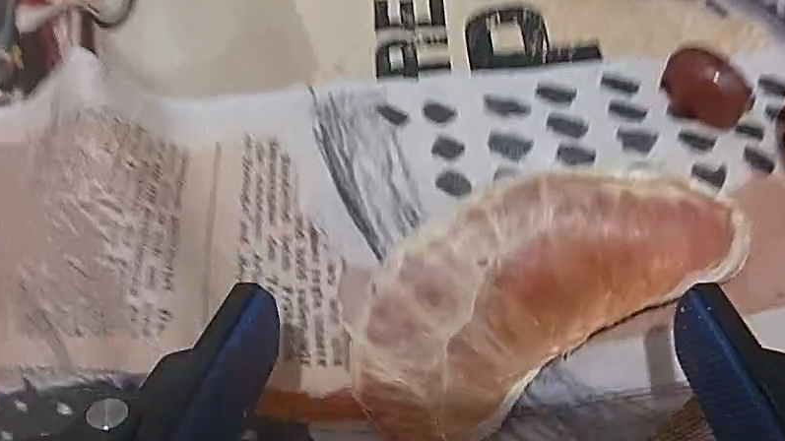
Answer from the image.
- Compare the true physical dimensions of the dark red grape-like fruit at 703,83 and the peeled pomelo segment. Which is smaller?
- The dark red grape-like fruit.
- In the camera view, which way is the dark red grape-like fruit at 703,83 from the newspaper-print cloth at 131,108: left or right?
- Right.
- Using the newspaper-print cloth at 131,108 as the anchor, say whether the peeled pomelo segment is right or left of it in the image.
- Right.
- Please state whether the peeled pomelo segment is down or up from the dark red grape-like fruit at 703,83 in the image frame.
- Down.
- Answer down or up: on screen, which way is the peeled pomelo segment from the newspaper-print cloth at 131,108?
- Down.
